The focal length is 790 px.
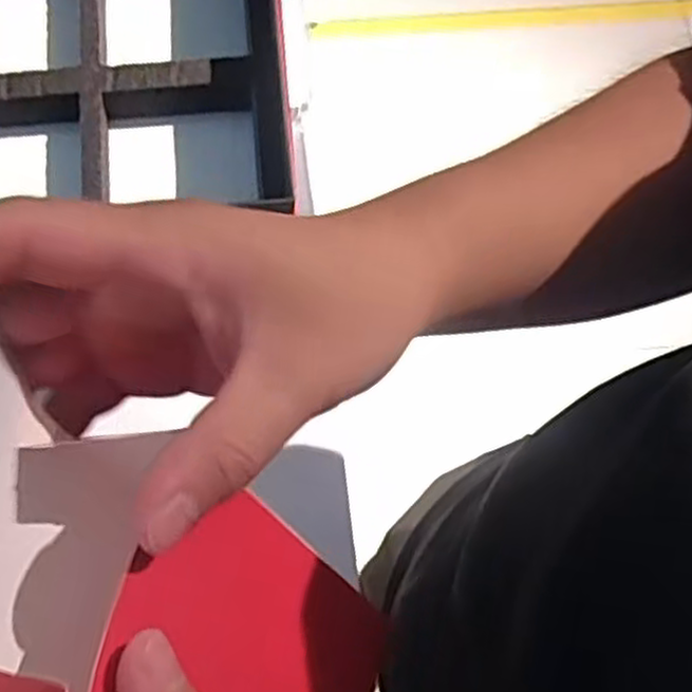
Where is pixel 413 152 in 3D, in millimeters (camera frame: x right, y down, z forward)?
(158, -474, 2144)

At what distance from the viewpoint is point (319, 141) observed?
2.025m

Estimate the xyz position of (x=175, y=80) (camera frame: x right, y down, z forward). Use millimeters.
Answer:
(-110, -164, 521)

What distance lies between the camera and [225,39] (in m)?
0.606

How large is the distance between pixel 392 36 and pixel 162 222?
1.827m

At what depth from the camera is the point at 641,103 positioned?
31.5cm

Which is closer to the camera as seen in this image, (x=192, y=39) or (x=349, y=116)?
(x=192, y=39)

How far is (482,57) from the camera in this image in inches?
79.15

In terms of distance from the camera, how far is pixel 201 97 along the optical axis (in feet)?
1.746

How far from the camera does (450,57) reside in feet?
6.519

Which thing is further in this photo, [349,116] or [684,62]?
[349,116]

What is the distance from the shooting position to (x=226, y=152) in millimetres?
550

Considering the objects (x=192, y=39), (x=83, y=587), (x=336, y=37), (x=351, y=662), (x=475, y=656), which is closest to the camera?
(x=83, y=587)

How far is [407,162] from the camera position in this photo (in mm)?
2159

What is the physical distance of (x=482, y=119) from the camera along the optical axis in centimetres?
212.9

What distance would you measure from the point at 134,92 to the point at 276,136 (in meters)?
0.098

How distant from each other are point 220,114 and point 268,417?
1.303ft

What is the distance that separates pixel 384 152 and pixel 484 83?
0.273 m

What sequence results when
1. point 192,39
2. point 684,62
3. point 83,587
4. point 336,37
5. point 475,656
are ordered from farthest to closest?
point 336,37, point 192,39, point 475,656, point 684,62, point 83,587

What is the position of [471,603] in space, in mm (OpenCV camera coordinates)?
(64, 134, 404)

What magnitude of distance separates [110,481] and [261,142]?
1.238ft

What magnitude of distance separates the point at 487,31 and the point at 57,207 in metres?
1.943

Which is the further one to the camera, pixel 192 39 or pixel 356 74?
pixel 356 74
